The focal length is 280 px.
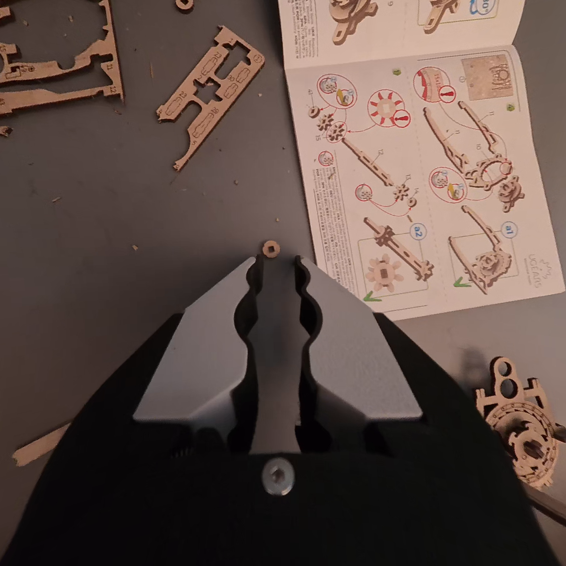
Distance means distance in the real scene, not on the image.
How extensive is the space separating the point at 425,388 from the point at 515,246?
0.480 feet

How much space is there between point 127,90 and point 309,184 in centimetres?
11.6

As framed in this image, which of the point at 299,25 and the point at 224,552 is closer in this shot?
the point at 224,552

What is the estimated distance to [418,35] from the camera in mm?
162

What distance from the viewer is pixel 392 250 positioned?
161 millimetres

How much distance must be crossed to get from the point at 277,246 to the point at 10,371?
15.5 centimetres

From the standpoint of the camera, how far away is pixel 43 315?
0.15 meters

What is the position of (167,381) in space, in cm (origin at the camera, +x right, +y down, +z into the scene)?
(-3.0, 2.5, 7.2)

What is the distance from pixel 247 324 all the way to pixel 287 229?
0.07 meters

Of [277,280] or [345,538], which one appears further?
[277,280]

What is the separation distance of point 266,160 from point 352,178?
5.1 centimetres

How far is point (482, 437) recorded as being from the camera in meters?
0.06

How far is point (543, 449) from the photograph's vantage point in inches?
5.38

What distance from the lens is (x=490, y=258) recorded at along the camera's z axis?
0.16 meters

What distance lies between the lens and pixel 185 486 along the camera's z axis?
0.05 meters

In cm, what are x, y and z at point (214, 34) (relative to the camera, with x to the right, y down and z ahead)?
(-4.0, -14.5, 16.2)

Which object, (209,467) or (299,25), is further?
(299,25)

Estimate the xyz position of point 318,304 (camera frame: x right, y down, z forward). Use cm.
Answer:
(1.3, 0.8, 9.8)

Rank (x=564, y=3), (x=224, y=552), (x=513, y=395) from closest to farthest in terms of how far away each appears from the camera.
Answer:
1. (x=224, y=552)
2. (x=513, y=395)
3. (x=564, y=3)

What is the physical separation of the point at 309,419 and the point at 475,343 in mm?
104

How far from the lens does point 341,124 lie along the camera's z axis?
0.16m

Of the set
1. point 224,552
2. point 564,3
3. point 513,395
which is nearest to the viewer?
point 224,552

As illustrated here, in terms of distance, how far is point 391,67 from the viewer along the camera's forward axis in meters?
0.17
